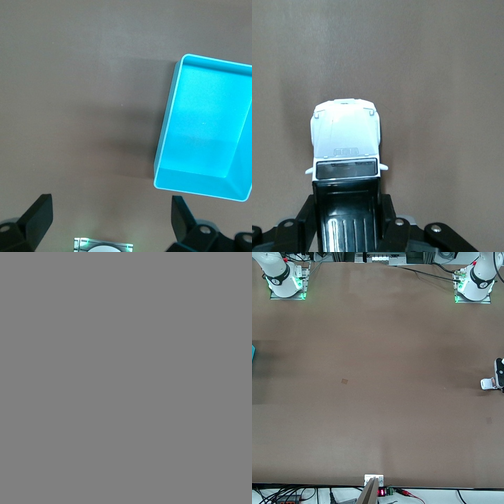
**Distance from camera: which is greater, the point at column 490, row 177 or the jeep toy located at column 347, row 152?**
point at column 490, row 177

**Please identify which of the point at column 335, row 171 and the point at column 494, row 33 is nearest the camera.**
point at column 335, row 171

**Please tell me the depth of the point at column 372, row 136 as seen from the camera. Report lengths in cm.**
14.5

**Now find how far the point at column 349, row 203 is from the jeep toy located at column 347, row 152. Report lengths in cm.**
3.3

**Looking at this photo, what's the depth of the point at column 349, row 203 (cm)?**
12.8

